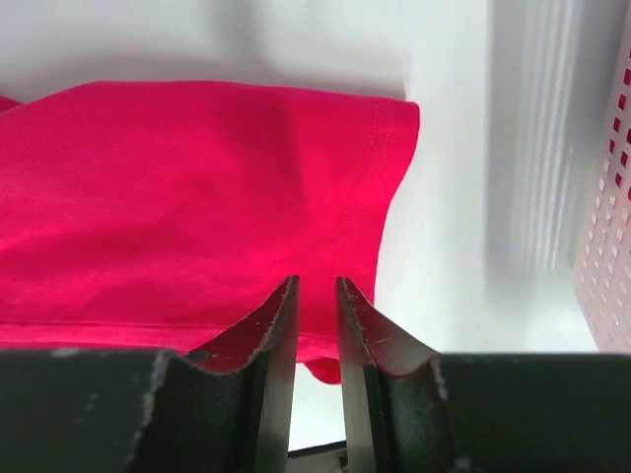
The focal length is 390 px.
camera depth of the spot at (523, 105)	7 in.
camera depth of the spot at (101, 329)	8 in.
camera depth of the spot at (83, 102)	6 in.
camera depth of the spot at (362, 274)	8 in.
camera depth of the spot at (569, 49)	7 in.
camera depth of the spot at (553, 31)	7 in.
